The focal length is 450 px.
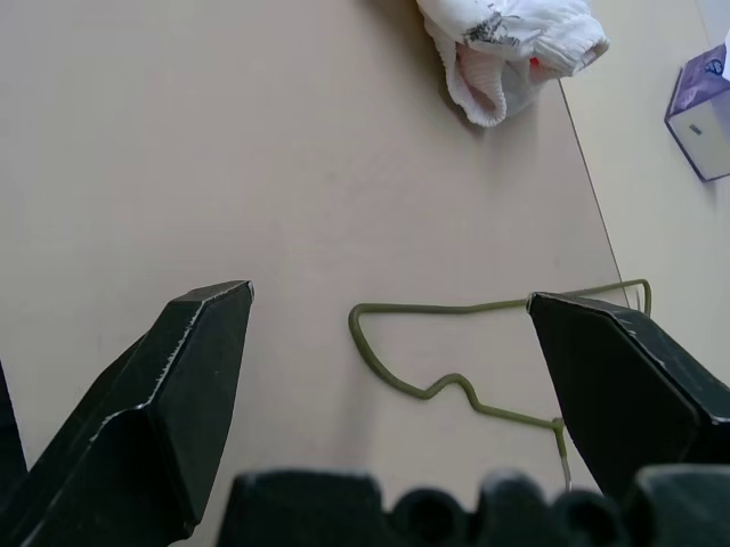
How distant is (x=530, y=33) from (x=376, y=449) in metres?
0.227

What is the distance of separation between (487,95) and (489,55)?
23mm

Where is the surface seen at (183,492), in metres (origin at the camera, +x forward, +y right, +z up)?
(0.063, -0.025, -0.031)

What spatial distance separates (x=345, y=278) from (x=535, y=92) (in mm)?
189

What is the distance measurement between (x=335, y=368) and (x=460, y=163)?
14.7 cm

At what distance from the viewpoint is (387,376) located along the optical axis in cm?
20.2

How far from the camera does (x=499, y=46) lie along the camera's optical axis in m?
0.241

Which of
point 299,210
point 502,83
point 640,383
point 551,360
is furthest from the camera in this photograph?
point 502,83

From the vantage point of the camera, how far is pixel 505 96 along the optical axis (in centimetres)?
27.8

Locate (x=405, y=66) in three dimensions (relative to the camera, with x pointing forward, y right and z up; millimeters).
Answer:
(259, 27, 117)

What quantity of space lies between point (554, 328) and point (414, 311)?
0.426 feet

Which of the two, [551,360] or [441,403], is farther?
[441,403]

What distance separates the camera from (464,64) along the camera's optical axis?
263mm

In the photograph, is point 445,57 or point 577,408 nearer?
point 577,408

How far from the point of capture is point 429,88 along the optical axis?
0.267m

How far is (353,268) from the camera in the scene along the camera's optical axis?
206mm

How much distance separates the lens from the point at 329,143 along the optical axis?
0.697ft

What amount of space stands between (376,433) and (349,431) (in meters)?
0.014

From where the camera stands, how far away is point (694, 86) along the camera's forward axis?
0.449 metres

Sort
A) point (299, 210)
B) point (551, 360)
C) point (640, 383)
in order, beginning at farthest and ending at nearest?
point (299, 210) > point (551, 360) > point (640, 383)

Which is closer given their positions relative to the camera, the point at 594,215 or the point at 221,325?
the point at 221,325

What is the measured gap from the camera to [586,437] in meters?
0.080

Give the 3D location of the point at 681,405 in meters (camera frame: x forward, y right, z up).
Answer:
(0.059, 0.043, -0.018)
